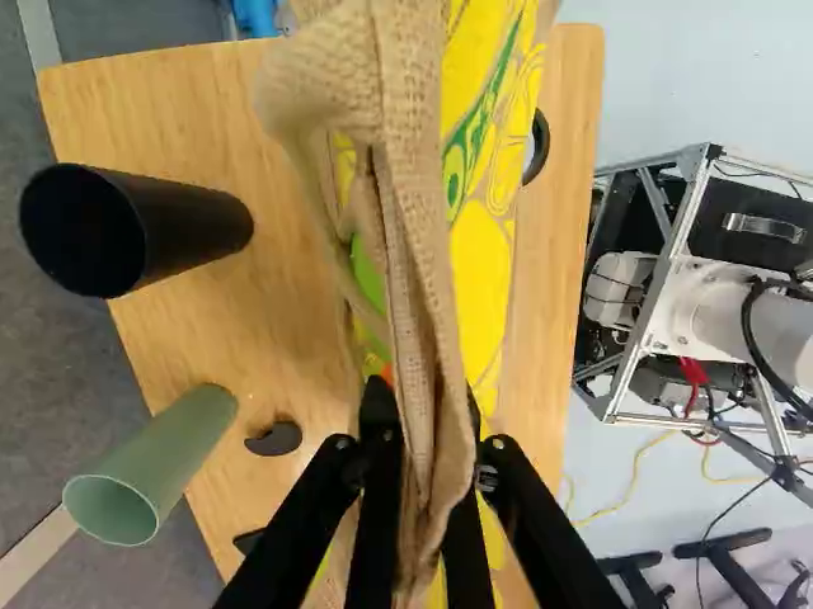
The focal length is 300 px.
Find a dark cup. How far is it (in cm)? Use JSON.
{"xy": [106, 231], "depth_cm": 24.5}
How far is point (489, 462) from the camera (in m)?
0.121
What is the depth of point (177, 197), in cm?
23.9
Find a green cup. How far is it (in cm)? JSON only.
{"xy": [120, 501], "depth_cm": 29.8}
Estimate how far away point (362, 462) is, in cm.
12.1
